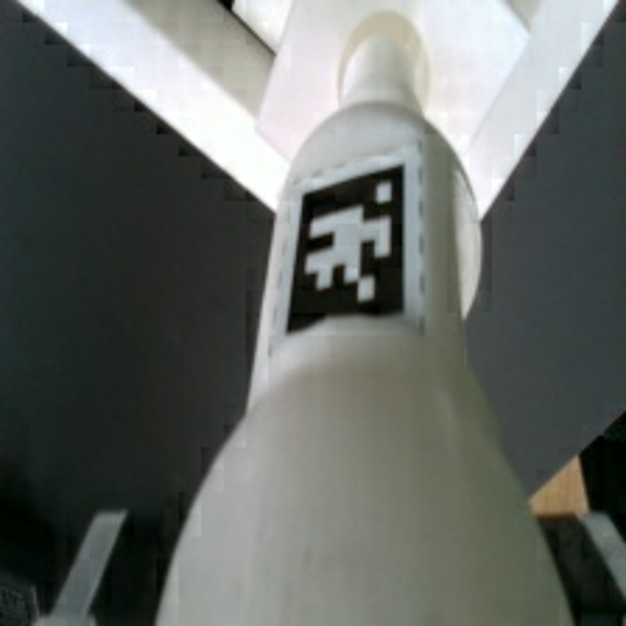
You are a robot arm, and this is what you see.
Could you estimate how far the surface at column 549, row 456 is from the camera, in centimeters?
About 29.5 cm.
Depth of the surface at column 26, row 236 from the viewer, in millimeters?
About 254 mm.
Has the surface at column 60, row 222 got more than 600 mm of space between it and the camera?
No.
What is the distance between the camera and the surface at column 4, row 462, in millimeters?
About 364 mm.
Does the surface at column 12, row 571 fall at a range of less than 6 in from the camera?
No.
